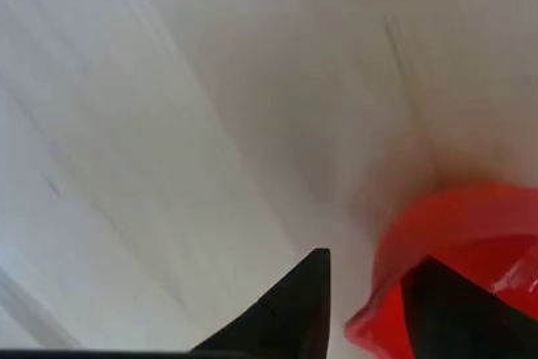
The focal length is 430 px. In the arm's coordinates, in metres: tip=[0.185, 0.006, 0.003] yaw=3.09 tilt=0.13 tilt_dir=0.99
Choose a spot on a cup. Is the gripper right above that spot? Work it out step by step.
Cup: pixel (504, 271)
Where the gripper would land: (363, 239)
Error right in the picture ≈ 0.038 m
Error up in the picture ≈ -0.005 m
Picture right, in the arm's axes = (cos(yaw), sin(yaw)) = (cos(3.09), sin(3.09)) = (-0.999, 0.052)
Picture up, in the arm's axes = (-sin(yaw), cos(yaw)) = (-0.052, -0.999)
Move = error right * picture right + error up * picture up = 0.038 * (-0.999, 0.052) + (-0.005) * (-0.052, -0.999) = (-0.038, 0.007) m
Target = tip + move = (0.185, 0.006) + (-0.038, 0.007) = (0.147, 0.013) m
Distance to move = sqrt((-0.038)^2 + 0.007^2) = 0.039 m
Lined up (within 0.02 m)? 0.039 >= 0.02, so no
